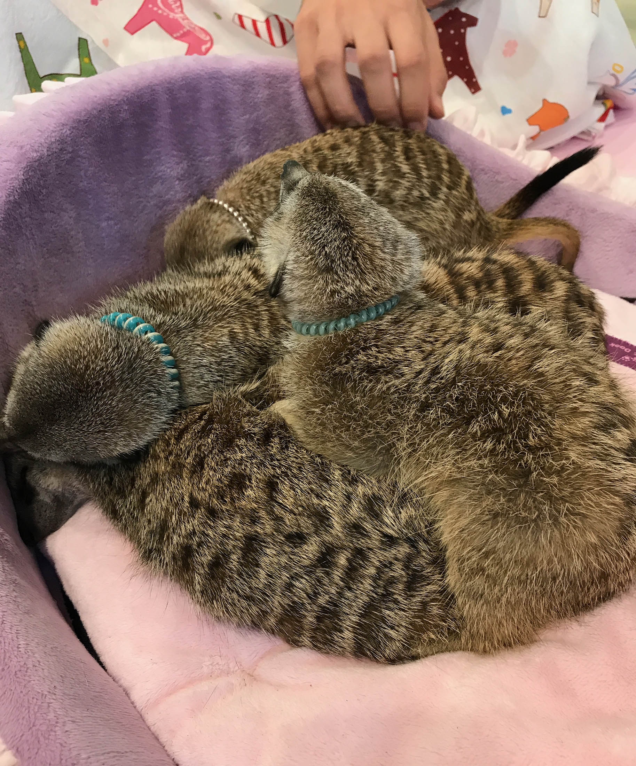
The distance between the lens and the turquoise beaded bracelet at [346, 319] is thirty-four centimetres.
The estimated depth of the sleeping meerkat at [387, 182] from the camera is forty-two centimetres.
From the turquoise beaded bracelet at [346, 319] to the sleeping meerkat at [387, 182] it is twelve centimetres.
